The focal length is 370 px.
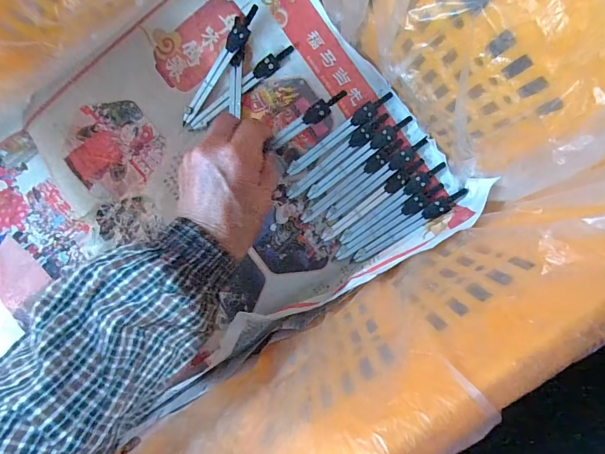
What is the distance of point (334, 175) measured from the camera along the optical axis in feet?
1.081

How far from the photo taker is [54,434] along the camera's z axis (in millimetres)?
185

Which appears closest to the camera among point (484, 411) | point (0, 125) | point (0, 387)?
point (484, 411)

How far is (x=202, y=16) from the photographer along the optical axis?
0.318 m

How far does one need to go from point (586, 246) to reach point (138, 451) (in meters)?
0.321

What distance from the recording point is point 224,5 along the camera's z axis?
316 mm

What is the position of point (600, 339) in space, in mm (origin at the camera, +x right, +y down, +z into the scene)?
(109, 41, 134)

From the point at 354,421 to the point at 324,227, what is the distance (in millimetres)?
202

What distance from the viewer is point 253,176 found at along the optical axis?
25.4cm

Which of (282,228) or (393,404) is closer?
(393,404)

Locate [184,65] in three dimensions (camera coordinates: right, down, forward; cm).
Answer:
(-10.5, -14.3, 32.4)

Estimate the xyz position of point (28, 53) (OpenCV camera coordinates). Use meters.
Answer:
(-0.196, -0.124, 0.261)

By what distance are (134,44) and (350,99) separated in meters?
0.193

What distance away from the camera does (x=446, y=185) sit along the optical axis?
32.1 centimetres

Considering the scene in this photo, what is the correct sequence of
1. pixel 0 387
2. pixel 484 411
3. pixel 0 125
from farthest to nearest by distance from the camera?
pixel 0 125 → pixel 0 387 → pixel 484 411

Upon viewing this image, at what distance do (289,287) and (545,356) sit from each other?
0.231 metres

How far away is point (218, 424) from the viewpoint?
226 millimetres

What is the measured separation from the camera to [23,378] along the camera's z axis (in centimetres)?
19.9

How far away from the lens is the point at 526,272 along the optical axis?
0.175 m

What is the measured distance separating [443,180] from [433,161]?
0.063 ft

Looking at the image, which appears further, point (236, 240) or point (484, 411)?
point (236, 240)

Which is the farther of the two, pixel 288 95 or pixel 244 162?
pixel 288 95

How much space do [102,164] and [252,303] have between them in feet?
0.615
